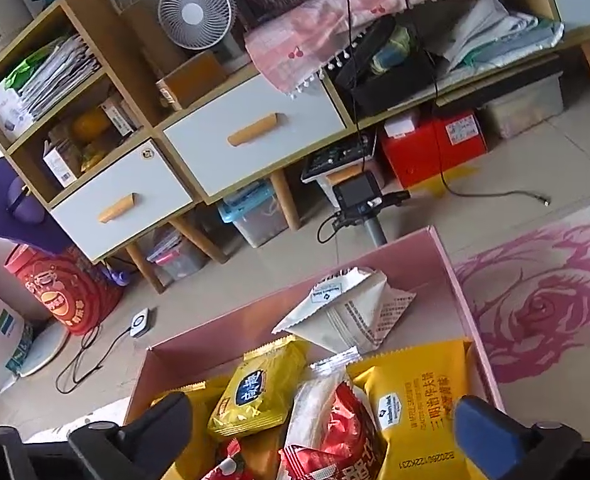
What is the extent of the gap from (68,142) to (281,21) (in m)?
0.62

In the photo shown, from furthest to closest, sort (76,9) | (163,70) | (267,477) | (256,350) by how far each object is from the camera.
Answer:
(163,70) → (76,9) → (256,350) → (267,477)

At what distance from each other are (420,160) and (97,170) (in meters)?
0.77

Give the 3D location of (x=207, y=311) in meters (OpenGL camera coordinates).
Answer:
(-0.215, -0.171, -1.116)

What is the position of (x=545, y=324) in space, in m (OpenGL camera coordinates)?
(0.151, -0.049, -0.250)

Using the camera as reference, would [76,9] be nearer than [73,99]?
Yes

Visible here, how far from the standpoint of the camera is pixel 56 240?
4.076ft

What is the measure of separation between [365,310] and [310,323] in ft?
0.12

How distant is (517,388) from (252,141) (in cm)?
88.3

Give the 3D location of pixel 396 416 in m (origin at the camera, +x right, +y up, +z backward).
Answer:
(0.047, -0.082, -0.204)

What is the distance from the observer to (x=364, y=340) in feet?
0.93

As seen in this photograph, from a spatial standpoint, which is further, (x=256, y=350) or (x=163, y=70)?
(x=163, y=70)

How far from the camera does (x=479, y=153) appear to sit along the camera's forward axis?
1028mm

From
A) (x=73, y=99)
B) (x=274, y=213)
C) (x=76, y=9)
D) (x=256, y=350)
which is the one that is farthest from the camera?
(x=274, y=213)

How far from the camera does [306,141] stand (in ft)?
3.39

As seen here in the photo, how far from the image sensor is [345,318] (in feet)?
0.92

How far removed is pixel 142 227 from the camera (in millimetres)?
1147

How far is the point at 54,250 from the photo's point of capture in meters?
1.24

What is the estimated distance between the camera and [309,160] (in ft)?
3.72

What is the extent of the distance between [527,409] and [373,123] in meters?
0.92

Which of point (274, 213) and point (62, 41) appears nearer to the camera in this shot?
point (62, 41)

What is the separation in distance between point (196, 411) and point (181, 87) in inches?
32.88

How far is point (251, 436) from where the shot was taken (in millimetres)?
284
